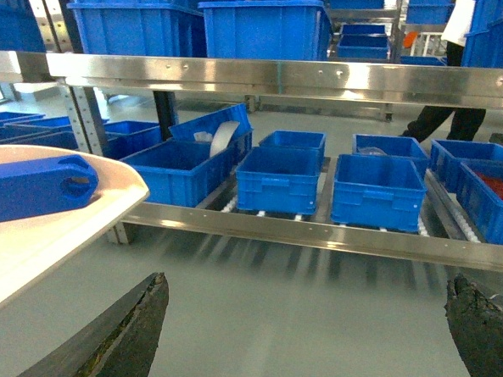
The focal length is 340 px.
In the approach direction, what's the distance between the fingertips and the beige tray @ <33, 244>?
1) 146 millimeters
2) 71 millimeters
3) 102 millimeters
Answer: 1)
Operator check: the beige tray @ <33, 244> left or right of TCP?
1) right
2) left
Answer: 2)
